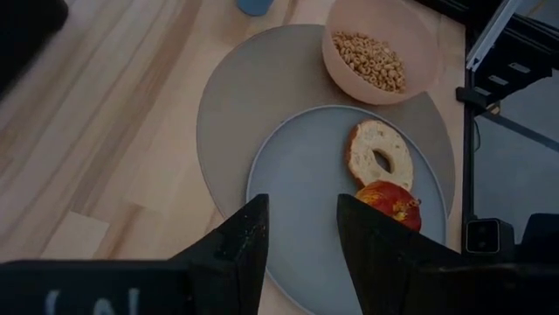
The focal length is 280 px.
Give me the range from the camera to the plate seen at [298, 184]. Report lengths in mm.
roughly 353 mm

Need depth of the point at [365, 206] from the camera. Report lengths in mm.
roughly 93 mm

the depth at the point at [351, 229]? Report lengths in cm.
roughly 8.9 cm

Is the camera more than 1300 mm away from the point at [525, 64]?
no

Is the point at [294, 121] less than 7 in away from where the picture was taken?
no

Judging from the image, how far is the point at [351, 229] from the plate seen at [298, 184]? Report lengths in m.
roughly 0.264 m

